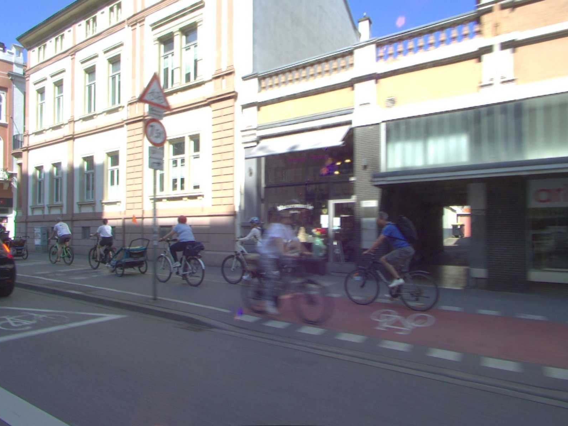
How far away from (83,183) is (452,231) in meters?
30.3

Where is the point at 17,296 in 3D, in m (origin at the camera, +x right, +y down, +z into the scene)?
(-6.03, 1.81, 7.78)

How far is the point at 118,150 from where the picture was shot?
52.8 ft

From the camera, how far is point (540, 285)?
7736 millimetres

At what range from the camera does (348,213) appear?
19.7 m

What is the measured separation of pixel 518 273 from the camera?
7.82 meters

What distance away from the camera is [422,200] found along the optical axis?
1440 centimetres

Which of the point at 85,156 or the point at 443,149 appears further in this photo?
the point at 85,156

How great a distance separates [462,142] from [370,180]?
93.9 inches

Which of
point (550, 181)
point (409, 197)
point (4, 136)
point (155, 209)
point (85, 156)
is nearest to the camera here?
point (550, 181)

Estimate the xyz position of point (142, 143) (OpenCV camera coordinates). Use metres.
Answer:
(-6.07, -2.89, 14.98)

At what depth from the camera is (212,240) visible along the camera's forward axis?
1268 centimetres

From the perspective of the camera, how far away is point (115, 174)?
647 inches

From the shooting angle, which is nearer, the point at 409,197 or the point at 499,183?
the point at 499,183

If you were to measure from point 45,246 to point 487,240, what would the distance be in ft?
67.7

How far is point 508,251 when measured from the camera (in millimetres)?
7932

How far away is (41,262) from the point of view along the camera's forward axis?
13523 mm

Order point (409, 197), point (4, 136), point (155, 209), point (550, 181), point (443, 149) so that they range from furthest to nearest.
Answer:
point (4, 136), point (155, 209), point (409, 197), point (443, 149), point (550, 181)

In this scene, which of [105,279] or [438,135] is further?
[105,279]

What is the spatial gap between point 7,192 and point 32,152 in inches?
495

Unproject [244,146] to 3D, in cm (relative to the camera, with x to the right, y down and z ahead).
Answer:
(-135, -221, 1198)

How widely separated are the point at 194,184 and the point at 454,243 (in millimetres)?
20158

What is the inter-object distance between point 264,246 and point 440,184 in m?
4.77
